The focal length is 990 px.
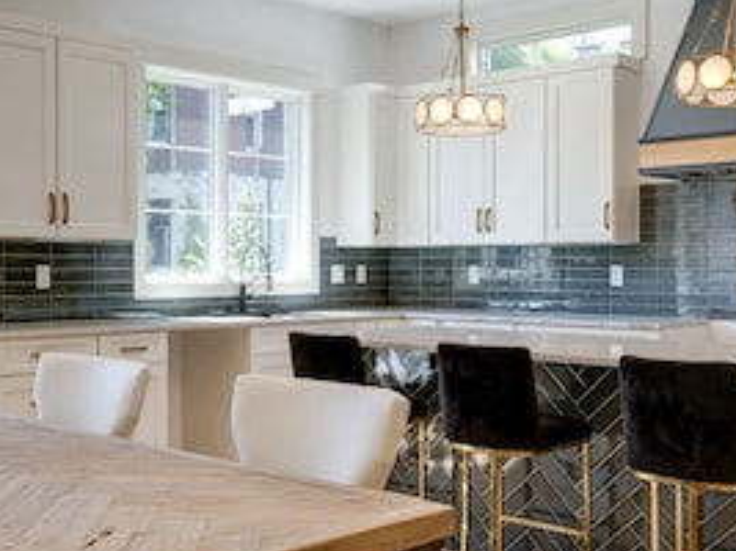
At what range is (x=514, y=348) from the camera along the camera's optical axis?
328 centimetres

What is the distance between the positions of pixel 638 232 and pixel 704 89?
7.89 ft

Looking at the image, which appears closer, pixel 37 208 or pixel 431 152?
pixel 37 208

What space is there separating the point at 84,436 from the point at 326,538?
1.02 m

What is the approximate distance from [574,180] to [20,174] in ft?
10.3

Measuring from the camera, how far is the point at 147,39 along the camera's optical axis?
5.55 metres

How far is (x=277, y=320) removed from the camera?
5.39m

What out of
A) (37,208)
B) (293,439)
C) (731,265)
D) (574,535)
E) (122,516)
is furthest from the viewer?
(731,265)

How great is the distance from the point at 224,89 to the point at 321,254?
1.31 metres

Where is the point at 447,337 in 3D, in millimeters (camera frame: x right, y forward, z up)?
(283, 3737, -228)

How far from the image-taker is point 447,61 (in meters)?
6.59

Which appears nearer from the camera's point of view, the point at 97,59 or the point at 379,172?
the point at 97,59

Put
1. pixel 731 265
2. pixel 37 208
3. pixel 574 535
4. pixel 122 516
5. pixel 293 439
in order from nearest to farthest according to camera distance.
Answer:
pixel 122 516
pixel 293 439
pixel 574 535
pixel 37 208
pixel 731 265

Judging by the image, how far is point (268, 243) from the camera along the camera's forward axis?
6.39 meters

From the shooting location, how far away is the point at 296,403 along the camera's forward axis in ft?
7.62

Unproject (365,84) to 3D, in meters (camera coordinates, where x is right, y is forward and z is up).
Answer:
(-0.03, 6.82, 1.31)

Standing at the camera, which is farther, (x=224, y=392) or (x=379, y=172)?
(x=379, y=172)

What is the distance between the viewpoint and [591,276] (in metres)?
6.23

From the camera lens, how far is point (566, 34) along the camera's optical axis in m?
6.35

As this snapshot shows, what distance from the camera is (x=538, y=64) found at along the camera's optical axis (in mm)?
6092

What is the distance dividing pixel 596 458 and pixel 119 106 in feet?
9.62

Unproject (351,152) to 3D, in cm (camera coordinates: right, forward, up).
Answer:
(-13, 665, 82)

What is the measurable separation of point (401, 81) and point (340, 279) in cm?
152
